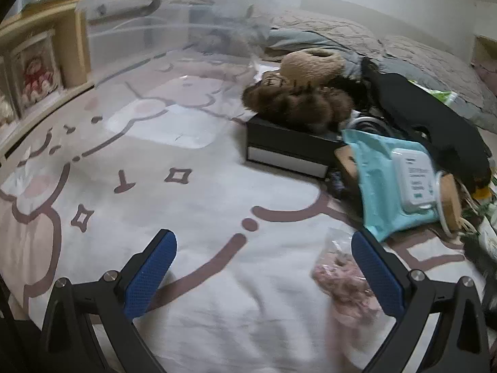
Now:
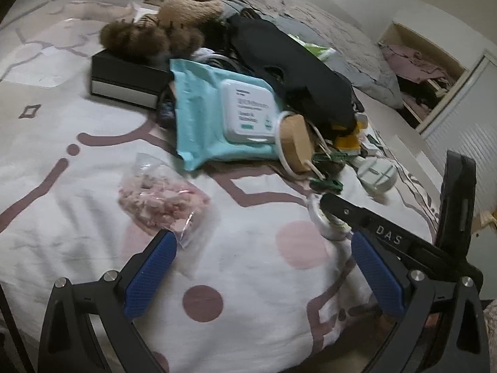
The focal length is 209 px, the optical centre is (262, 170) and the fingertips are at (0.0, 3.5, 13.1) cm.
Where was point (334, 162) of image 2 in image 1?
[478, 216]
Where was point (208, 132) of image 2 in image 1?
[390, 206]
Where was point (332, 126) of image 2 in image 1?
[474, 180]
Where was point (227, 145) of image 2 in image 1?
[405, 217]
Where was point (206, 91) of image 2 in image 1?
[383, 163]
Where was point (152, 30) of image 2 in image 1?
[313, 97]
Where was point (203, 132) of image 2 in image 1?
[386, 207]
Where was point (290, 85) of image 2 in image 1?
[438, 144]
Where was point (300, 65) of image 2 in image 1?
[442, 120]
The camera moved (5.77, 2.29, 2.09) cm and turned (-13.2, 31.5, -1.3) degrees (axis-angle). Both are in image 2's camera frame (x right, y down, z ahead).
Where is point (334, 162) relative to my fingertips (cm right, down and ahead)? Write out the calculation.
Match in image 1: (478, 216)
Lens distortion: too large to triangulate
Estimated depth ≈ 25.6 cm
Right of the camera ≈ 9.2 cm
Down from the camera ≈ -1.1 cm
From the fingertips = (right, down, depth) - fingertips = (9.2, -1.1, 25.6) - (0.0, 3.5, 13.1) = (9.2, -4.6, 12.5) cm
Would the fingertips close on that exact spot? no
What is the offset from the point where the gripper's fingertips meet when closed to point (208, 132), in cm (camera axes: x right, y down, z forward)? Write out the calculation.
Match in image 1: (390, 206)
Lens distortion: too large to triangulate
Estimated depth ≈ 16.7 cm
Right of the camera ≈ -4.5 cm
Down from the camera ≈ -3.2 cm
From the fingertips = (right, down, depth) - fingertips = (-4.5, -3.2, 16.7) - (0.0, 3.5, 13.1) = (-4.5, -6.7, 3.6) cm
Would the fingertips close on that exact spot? no
